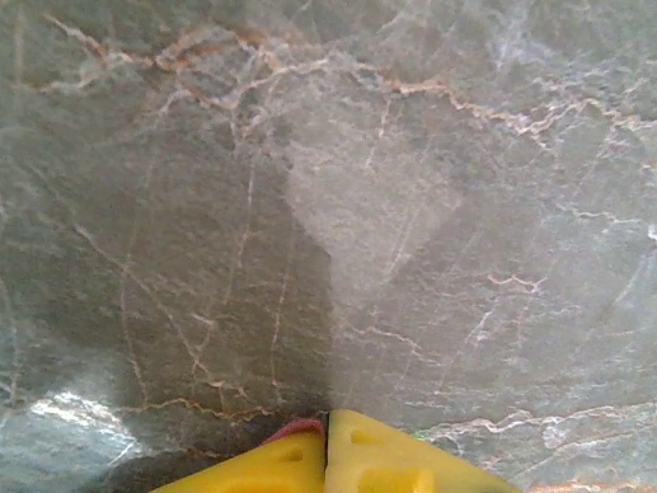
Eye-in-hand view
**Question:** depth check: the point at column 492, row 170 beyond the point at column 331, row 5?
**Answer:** Yes.

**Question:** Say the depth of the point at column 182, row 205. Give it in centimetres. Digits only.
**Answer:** 6.8

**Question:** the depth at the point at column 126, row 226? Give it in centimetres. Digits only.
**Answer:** 6.6

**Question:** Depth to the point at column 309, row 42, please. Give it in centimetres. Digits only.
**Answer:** 6.4

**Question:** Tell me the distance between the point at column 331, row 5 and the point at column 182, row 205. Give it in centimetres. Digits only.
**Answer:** 3.2

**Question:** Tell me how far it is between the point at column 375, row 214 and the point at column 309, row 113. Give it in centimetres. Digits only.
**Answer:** 2.0

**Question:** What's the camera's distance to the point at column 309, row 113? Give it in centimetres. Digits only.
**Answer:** 6.8

